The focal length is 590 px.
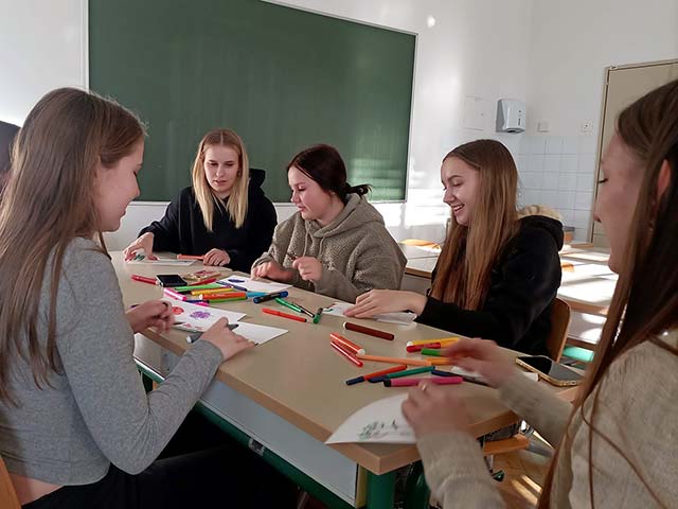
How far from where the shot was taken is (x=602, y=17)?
16.2 feet

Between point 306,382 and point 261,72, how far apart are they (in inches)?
130

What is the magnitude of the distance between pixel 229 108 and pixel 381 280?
2.31 m

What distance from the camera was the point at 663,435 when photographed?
1.81 ft

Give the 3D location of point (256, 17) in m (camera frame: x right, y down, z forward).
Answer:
(-0.54, -1.55, 3.85)

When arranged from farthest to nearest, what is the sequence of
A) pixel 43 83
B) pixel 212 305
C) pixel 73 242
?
pixel 43 83 → pixel 212 305 → pixel 73 242

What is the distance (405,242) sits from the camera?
408 centimetres

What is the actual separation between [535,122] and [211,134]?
375 centimetres

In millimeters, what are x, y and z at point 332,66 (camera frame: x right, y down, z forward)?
(-50, -1373, 4293)

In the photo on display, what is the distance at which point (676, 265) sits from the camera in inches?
23.0

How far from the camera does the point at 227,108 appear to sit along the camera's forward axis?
3.82m

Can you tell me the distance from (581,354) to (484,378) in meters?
1.25

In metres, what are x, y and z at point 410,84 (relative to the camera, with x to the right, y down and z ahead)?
(0.58, -1.39, 4.81)

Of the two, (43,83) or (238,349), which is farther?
(43,83)

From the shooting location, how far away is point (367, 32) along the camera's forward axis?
14.6 feet

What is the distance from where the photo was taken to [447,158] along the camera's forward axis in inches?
71.5

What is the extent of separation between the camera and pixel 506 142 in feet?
18.3

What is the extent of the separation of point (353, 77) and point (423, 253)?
5.95 ft

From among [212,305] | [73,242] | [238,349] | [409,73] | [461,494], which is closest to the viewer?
[461,494]

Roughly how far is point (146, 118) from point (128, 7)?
609mm

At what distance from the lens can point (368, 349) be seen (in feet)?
3.89

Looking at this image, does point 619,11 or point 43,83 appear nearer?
point 43,83

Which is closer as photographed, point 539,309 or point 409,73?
point 539,309
